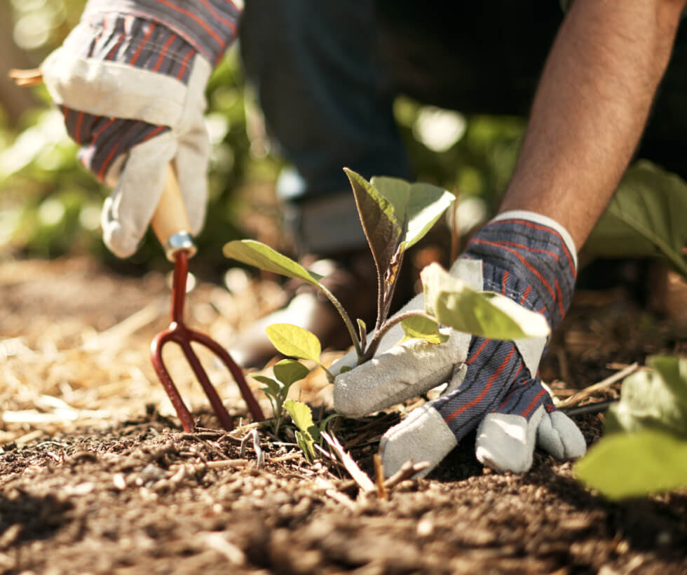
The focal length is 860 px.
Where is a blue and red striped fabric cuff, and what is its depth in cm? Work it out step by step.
Pixel: (527, 261)
Edges: (488, 224), (569, 302)
Size in pixels = sqrt((569 - 488)**2 + (302 - 224)**2) = 112 px
Physical size ~ 7.8 cm
Depth = focal length * physical size / size in pixels = 860 * 7.8 / 112 = 59.9 cm
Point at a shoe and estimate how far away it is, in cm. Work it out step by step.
Pixel: (317, 307)
Edges: (234, 359), (374, 271)
Size in pixels = sqrt((374 - 234)**2 + (359 - 271)**2) = 165 px
Physical size ~ 17.9 cm
Depth = focal length * physical size / size in pixels = 860 * 17.9 / 165 = 93.3 cm
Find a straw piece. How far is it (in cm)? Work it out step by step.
Pixel: (599, 386)
Edges: (558, 407), (638, 365)
Size in pixels = sqrt((638 - 558)**2 + (407 - 365)**2) = 90 px
Physical size ~ 6.4 cm
Depth = focal length * physical size / size in pixels = 860 * 6.4 / 90 = 61.2 cm
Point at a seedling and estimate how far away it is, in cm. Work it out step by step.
Pixel: (389, 247)
Edges: (226, 244), (543, 320)
Size in pixels = sqrt((543 - 226)**2 + (320 - 244)**2) = 326 px
Physical size ~ 20.7 cm
Depth = focal length * physical size / size in pixels = 860 * 20.7 / 326 = 54.6 cm
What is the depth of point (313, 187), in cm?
100.4
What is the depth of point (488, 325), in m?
0.457
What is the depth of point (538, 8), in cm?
94.7
